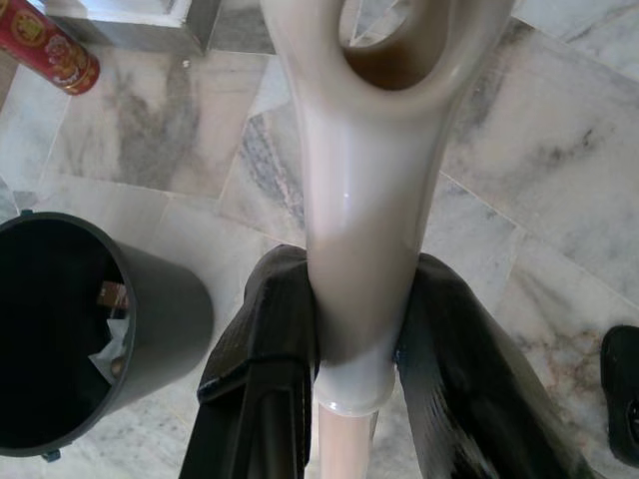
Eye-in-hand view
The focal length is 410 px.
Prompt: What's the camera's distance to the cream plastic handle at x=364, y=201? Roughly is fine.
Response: 6 centimeters

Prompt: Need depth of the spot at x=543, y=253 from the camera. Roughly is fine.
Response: 67 centimeters

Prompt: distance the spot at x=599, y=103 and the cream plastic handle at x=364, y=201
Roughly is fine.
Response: 82 centimeters

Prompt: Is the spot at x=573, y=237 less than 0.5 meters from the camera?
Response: No

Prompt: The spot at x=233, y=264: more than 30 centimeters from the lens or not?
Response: Yes

